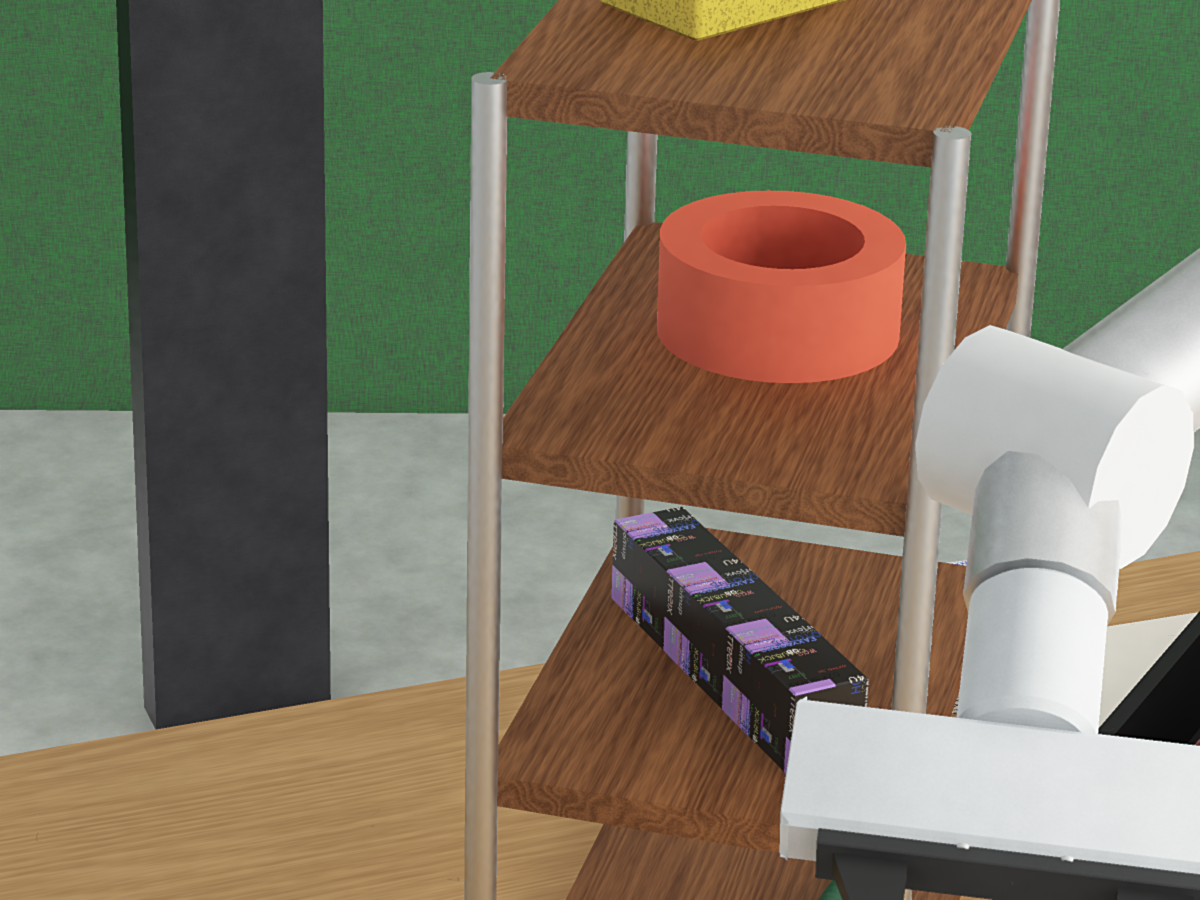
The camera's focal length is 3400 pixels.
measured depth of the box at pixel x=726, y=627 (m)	1.6
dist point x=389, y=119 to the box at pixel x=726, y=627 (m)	2.7
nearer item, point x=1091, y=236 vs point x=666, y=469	point x=666, y=469
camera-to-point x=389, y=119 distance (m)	4.2
